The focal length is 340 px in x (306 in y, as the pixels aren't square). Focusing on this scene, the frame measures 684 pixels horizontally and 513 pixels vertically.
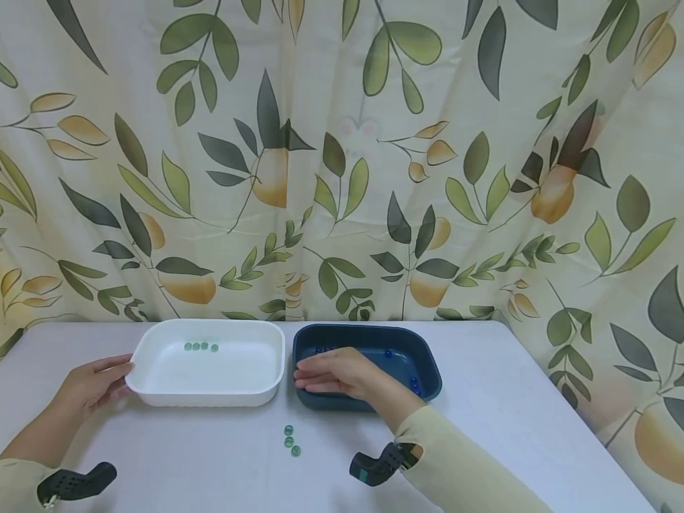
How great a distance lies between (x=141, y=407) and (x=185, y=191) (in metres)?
0.38

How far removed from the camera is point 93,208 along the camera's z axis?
1.714 feet

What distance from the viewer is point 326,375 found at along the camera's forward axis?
19.77 inches

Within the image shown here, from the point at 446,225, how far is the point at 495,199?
0.09 meters

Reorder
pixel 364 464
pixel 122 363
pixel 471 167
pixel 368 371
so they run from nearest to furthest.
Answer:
1. pixel 364 464
2. pixel 368 371
3. pixel 122 363
4. pixel 471 167

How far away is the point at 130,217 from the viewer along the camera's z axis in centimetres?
53.2

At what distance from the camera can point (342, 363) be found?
0.46m

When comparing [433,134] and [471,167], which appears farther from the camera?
[471,167]

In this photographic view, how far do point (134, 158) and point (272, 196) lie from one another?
210mm

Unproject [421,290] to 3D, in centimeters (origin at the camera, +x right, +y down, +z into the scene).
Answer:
(16.4, 7.8, 72.8)

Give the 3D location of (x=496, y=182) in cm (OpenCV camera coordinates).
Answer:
(25.0, -13.3, 58.0)

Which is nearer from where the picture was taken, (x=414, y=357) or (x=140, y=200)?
(x=140, y=200)

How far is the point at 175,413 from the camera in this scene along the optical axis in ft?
1.68

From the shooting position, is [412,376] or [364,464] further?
[412,376]

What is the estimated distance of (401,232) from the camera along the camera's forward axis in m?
0.60

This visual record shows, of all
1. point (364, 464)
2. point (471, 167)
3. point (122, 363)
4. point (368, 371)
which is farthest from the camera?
point (471, 167)

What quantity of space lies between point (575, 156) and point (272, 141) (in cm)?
50.7

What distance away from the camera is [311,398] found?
1.841 ft

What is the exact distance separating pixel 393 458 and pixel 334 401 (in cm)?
19.8

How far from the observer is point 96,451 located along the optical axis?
0.45 m

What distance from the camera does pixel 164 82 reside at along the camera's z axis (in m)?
0.40

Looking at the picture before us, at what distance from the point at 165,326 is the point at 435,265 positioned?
53.4cm

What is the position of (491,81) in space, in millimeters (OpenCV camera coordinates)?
(213, -279, 511)
